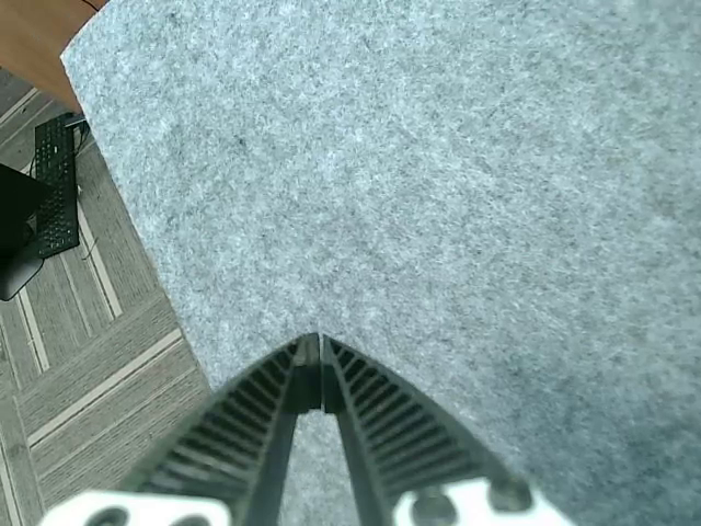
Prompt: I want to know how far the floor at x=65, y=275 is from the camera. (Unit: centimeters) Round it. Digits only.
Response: 125

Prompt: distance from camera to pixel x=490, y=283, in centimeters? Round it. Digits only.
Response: 20

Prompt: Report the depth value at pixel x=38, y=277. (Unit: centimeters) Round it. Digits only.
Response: 128

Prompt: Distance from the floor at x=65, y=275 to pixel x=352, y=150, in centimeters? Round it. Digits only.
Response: 124

